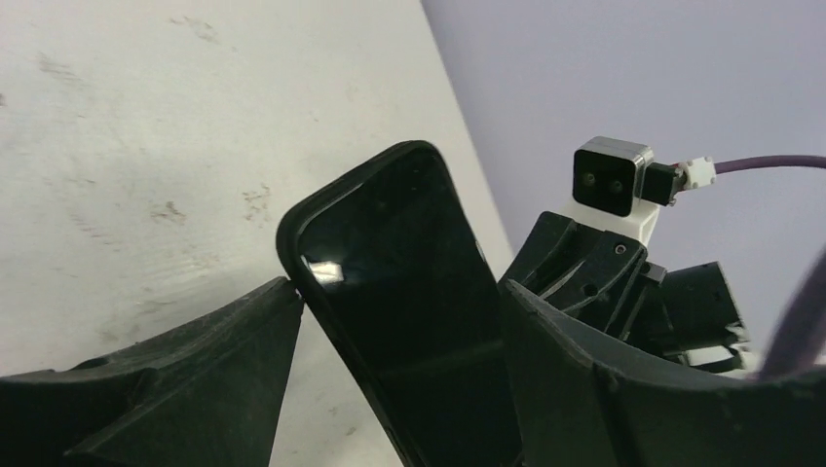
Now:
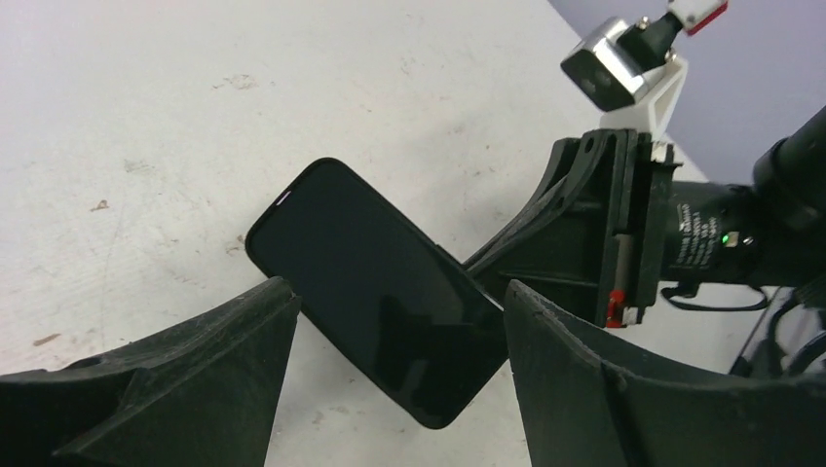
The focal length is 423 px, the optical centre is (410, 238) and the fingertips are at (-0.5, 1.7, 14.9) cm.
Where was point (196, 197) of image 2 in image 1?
[127, 139]
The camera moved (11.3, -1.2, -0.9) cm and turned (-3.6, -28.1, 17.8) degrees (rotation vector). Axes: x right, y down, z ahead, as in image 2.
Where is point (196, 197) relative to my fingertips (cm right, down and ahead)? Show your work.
Match in image 1: (127, 139)
Lens distortion: small
Without the rotation = (127, 139) rotated by (3.6, 28.1, -17.8) degrees = (347, 178)
Disparity in x = 347 − 196 = 151 px
Pixels from centre = 347 − 410 = -63 px
Depth = (focal length × move right − pixels from centre × move ahead) ÷ disparity = (423 × 11.3 − (-63) × (-0.9)) ÷ 151 = (4779.9 − 56.7) ÷ 151 = 4723.2 ÷ 151 = 31.3 cm
Right of the camera ≈ -16.0 cm
Down from the camera ≈ -3.1 cm
From the fingertips = (right, down, depth) − fingertips = (-16.0, -3.1, 31.3) − (-0.5, 1.7, 14.9) = (-15.5, -4.8, 16.4) cm
If I closed now, would that point be between the fingertips? no
